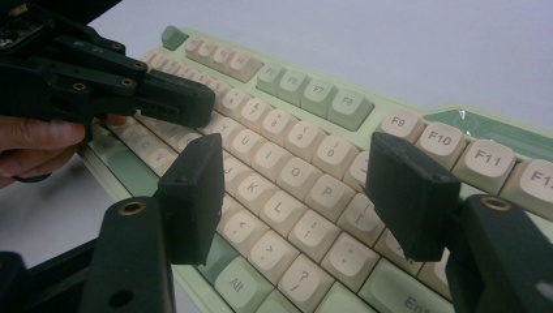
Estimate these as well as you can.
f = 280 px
The spot at pixel (530, 159) vs the spot at pixel (424, 13), which is nearer the lens?
The spot at pixel (530, 159)
Guess how far the spot at pixel (174, 64) is from the lens.
21.4 cm
From the camera, how far is the spot at pixel (488, 61)?
17.7 cm
How far is the spot at pixel (312, 132) located from the spot at pixel (262, 24)?
17.3 cm
